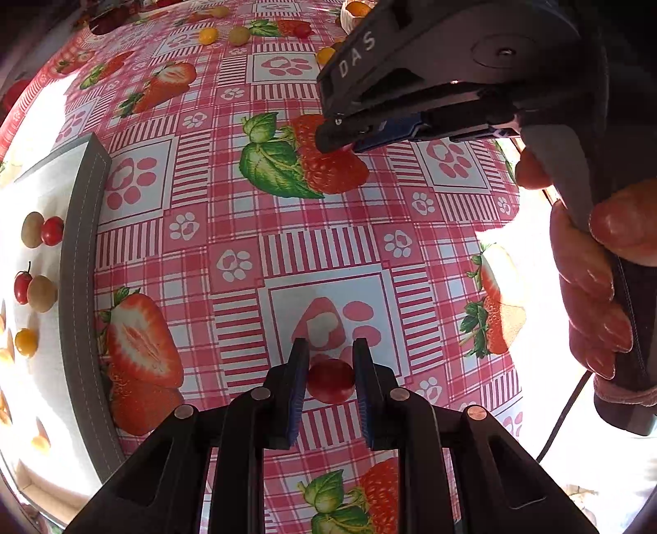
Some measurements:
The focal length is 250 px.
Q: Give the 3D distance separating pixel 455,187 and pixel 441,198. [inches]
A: approx 0.9 in
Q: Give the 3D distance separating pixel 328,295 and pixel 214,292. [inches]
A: approx 2.5 in
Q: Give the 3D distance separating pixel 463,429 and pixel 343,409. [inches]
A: approx 3.1 in
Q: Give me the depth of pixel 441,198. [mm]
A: Pixel 441,198 sits about 171 mm away.
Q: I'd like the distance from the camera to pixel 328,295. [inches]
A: The depth is 5.5 in.
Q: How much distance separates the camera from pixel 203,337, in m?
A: 0.120 m from the camera.
